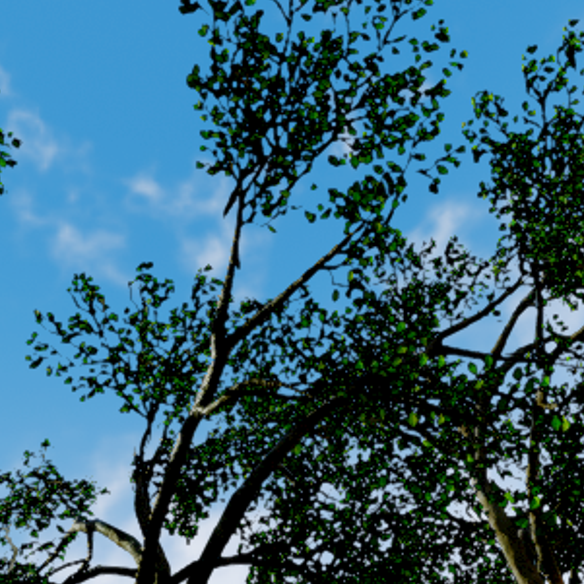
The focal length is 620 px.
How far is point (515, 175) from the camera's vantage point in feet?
57.2

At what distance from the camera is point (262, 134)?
6418mm

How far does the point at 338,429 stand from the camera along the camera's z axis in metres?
6.35

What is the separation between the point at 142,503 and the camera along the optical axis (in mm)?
8969

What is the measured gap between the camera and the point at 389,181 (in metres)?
5.82

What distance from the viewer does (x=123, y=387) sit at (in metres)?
8.78

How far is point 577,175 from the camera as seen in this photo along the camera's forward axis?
16.9m

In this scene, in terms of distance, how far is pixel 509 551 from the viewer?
22.5 metres
